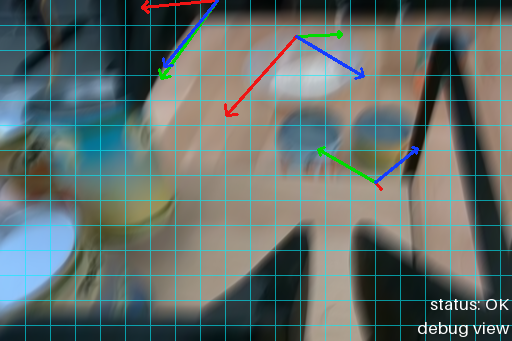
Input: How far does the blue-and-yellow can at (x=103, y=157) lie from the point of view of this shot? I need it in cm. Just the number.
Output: 22
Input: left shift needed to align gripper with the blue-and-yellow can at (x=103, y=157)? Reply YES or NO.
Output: YES
